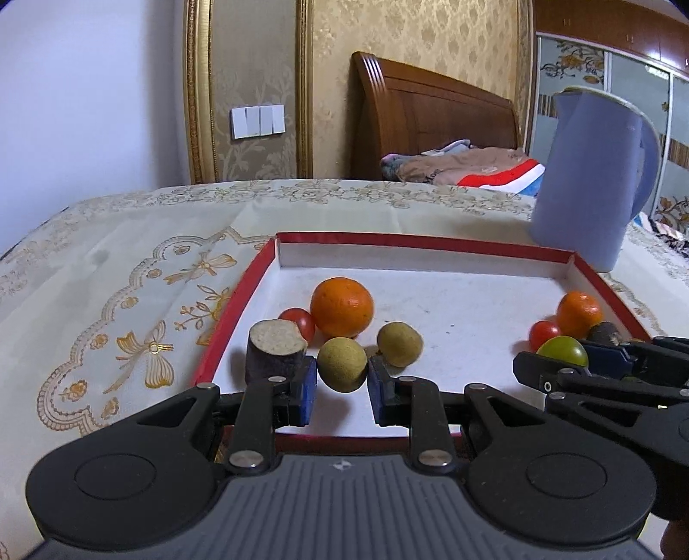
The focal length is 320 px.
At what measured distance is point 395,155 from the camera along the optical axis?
1.113 m

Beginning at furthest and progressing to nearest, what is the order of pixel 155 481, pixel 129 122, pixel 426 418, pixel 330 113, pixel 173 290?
pixel 330 113 > pixel 129 122 > pixel 173 290 > pixel 426 418 > pixel 155 481

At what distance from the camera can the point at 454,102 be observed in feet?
4.603

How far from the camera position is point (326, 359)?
0.150m

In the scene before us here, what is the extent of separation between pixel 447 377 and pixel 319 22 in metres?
1.157

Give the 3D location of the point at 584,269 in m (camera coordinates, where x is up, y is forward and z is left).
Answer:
(0.018, 0.266, -0.253)

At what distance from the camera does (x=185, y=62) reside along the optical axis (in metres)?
0.597

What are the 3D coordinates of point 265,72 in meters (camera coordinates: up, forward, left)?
(0.620, 0.768, 0.218)

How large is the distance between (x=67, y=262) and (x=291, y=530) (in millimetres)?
447

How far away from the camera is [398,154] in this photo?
1120mm

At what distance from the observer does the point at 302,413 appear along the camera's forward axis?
0.318ft

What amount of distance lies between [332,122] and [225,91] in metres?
0.446

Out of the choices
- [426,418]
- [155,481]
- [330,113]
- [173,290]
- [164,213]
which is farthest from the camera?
[330,113]

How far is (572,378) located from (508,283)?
19.0 centimetres

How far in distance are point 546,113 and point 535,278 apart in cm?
358.6

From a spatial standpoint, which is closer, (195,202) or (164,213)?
(164,213)

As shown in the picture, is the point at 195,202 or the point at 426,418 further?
the point at 195,202

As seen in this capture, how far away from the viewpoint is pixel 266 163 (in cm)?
91.7

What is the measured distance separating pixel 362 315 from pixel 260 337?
0.071 m

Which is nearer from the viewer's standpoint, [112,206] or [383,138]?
[112,206]

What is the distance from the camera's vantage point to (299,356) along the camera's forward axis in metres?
0.172

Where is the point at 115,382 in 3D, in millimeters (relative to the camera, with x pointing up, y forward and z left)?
(-66, 177, 157)

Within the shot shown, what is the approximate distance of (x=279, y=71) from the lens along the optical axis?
0.797m
